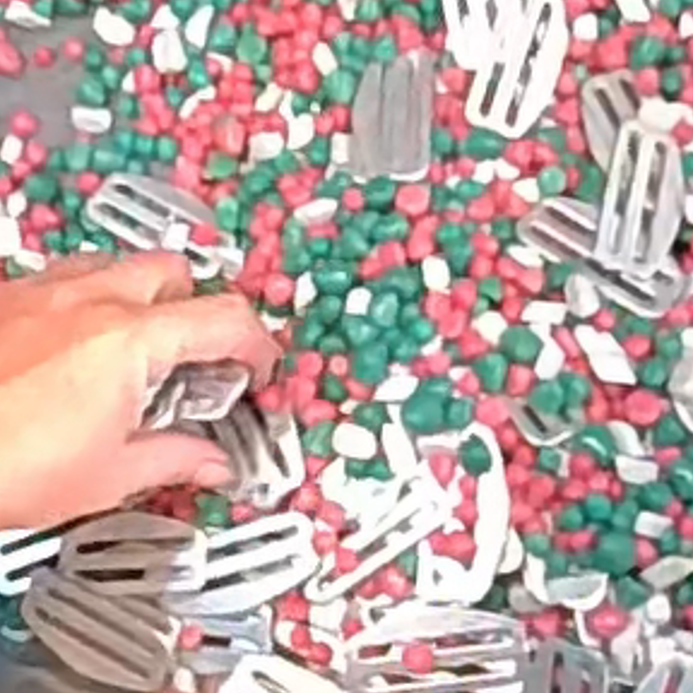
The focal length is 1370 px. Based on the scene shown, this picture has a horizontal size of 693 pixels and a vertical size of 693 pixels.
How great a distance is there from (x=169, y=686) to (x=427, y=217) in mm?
186

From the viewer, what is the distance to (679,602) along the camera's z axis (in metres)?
0.46

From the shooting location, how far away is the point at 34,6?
0.53 metres

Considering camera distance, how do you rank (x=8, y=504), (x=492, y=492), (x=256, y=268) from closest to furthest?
(x=8, y=504)
(x=492, y=492)
(x=256, y=268)

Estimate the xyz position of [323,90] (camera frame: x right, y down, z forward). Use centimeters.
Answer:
(-0.9, -9.5, 50.8)

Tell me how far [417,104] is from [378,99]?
0.047 ft

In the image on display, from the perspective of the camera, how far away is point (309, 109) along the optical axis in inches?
20.05

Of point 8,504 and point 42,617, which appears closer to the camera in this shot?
point 8,504

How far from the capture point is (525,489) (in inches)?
17.48

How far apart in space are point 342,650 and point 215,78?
0.22 metres

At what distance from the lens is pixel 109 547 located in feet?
1.62

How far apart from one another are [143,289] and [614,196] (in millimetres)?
164

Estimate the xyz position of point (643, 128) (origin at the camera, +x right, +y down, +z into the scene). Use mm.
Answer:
(105, -77, 484)

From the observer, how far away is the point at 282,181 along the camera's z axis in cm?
50.1

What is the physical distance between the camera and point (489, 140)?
0.49 metres

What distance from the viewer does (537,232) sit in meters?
0.48

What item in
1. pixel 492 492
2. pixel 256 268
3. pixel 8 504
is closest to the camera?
pixel 8 504

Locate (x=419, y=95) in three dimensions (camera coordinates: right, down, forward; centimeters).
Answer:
(2.7, -9.2, 50.1)

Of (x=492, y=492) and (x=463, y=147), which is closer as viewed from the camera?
(x=492, y=492)

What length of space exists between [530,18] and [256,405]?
0.574ft

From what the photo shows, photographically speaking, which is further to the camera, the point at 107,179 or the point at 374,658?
the point at 107,179

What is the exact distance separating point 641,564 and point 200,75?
24.3cm

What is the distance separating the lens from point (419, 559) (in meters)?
0.45
